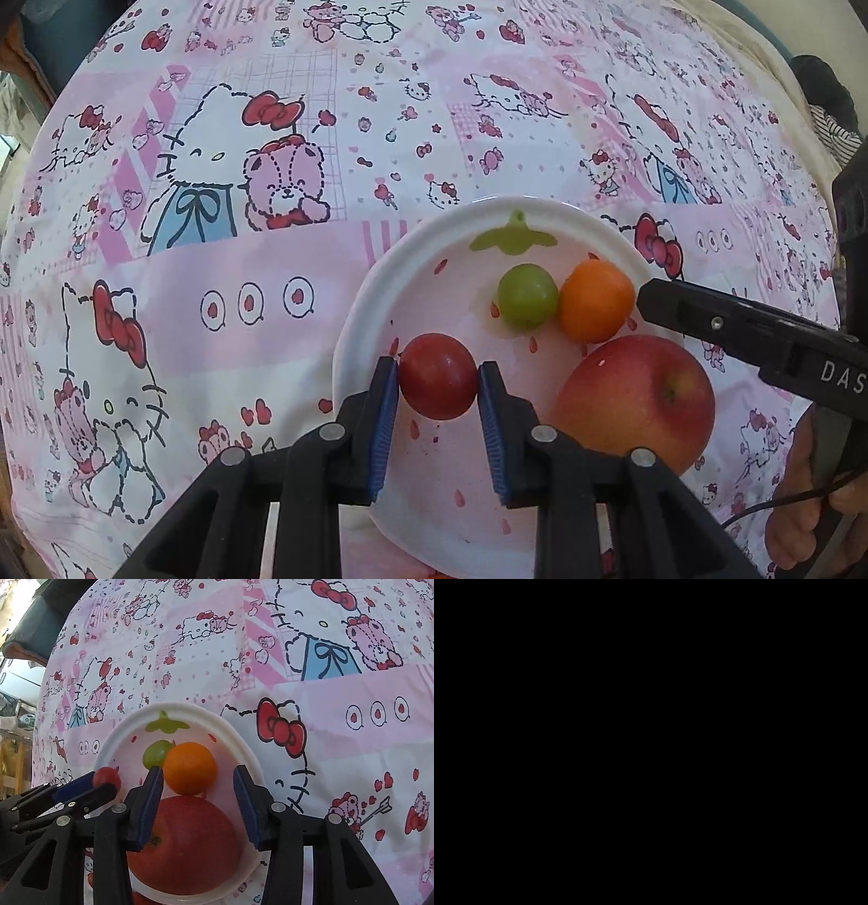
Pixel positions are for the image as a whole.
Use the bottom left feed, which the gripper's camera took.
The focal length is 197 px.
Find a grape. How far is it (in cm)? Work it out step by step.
Pixel: (155, 752)
Edge pixels: (147, 769), (164, 739)
Size in the image = √((164 − 147)² + (769 − 739)²) = 34 px
Actual size ≈ 3.3 cm
Distance = focal length × actual size / size in the image = 197 × 3.3 / 34 = 19.1 cm
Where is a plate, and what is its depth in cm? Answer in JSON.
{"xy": [246, 754], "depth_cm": 13.6}
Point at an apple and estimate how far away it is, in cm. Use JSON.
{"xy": [186, 840], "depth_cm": 9.8}
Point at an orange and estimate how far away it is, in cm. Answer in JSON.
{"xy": [189, 768], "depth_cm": 13.9}
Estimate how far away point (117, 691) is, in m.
0.24
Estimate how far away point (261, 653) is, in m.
0.15
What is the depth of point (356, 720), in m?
0.10
